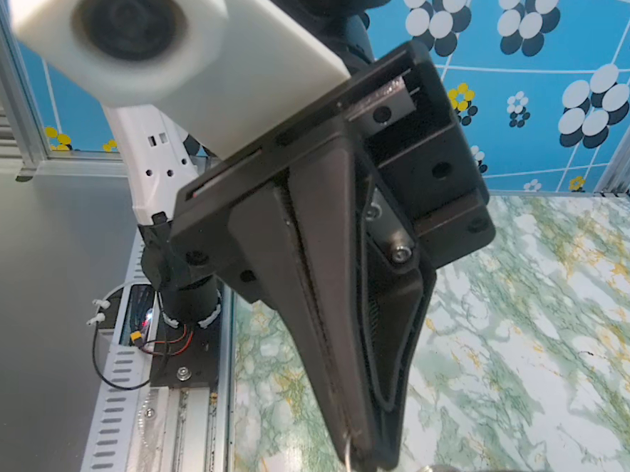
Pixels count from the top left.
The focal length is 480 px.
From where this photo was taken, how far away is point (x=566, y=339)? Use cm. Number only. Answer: 50.7
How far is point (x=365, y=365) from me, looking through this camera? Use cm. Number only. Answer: 11.9
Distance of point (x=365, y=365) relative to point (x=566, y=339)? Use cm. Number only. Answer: 47.9
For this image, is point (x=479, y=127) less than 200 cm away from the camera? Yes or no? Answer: yes
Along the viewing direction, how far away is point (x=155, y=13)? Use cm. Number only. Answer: 9.7
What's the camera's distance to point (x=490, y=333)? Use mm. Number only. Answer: 512
